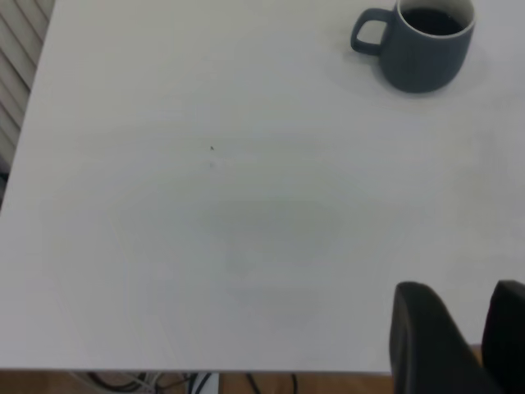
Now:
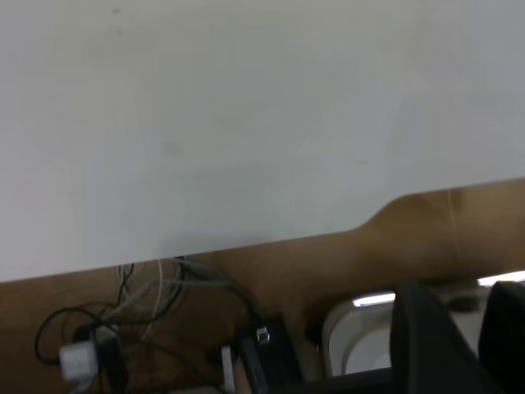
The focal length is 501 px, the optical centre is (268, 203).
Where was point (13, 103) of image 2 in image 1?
[106, 207]
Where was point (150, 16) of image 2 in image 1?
[237, 156]
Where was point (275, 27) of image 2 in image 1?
[341, 176]
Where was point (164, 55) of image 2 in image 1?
[243, 186]
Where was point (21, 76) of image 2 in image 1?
[119, 187]
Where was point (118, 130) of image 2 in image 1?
[190, 241]
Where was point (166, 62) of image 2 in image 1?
[243, 191]
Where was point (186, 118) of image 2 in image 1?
[252, 239]
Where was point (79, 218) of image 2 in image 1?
[135, 315]
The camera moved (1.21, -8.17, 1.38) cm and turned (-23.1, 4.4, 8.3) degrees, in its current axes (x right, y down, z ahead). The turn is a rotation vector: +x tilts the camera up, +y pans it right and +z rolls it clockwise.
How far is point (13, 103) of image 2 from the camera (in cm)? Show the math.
Same point in image 1: (106, 207)
Lens distortion: small
Without the rotation = (106, 207) rotated by (23.1, -4.4, -8.3) degrees = (35, 22)
Disparity in y = 22 - 103 = -81 px
Pixels from centre = 22 - 203 = -181 px
Depth = (focal length · move down - pixels from centre · move ahead) / disparity = (501 · (-8.17) - (-181) · 1.38) / (-81) = (-4093.17 - (-249.78)) / (-81) = -3843.39 / (-81) = 47.4 cm
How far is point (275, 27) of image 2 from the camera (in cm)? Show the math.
Same point in image 1: (341, 176)
Lens distortion: small
Without the rotation = (341, 176) rotated by (23.1, -4.4, -8.3) degrees = (287, -51)
Disparity in y = -51 - 27 = -78 px
Pixels from centre = -51 - 203 = -254 px
Depth = (focal length · move down - pixels from centre · move ahead) / disparity = (501 · (-8.17) - (-254) · 1.38) / (-78) = (-4093.17 - (-350.52)) / (-78) = -3742.65 / (-78) = 48.0 cm
